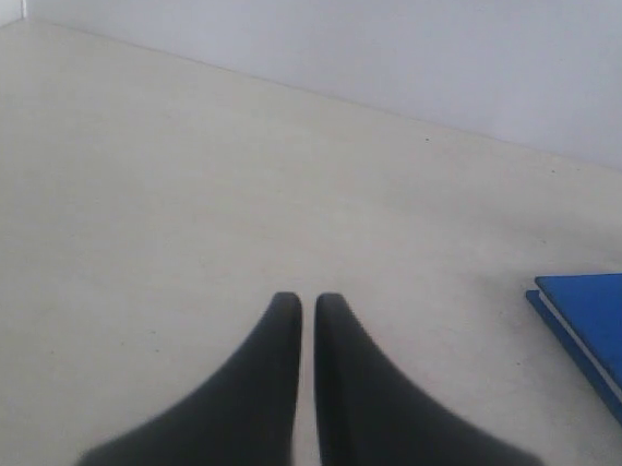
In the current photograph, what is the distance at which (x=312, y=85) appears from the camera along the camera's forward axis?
27.38 inches

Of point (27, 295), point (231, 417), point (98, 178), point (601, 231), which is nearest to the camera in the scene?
point (231, 417)

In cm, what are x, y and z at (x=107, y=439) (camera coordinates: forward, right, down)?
(28.3, -10.4, 10.5)

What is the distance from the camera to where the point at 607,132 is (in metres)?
0.656

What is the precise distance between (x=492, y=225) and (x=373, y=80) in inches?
10.24

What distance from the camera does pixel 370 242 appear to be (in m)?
0.460

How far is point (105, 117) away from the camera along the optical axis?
54.4 cm

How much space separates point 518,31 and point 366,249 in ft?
1.134

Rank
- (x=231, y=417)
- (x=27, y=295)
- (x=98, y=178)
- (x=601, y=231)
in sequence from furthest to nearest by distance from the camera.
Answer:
(x=601, y=231) → (x=98, y=178) → (x=27, y=295) → (x=231, y=417)

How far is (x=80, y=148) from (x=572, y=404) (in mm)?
444

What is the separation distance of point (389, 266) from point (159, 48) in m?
0.464

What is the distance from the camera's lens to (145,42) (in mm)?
706

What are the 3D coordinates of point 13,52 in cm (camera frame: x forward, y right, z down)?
(62.1, -34.3, -20.8)

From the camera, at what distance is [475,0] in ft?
1.947

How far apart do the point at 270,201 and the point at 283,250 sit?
68mm

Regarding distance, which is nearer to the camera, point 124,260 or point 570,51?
point 124,260

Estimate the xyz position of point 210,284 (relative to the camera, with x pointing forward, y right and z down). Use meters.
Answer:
(0.384, -0.071, 0.036)

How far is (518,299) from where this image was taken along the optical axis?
0.437 m

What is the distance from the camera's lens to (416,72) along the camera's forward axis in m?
0.657

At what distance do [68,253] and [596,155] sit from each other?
24.30 inches

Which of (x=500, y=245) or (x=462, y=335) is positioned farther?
(x=500, y=245)

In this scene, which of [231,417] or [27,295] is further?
[27,295]

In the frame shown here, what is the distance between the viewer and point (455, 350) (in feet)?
1.244
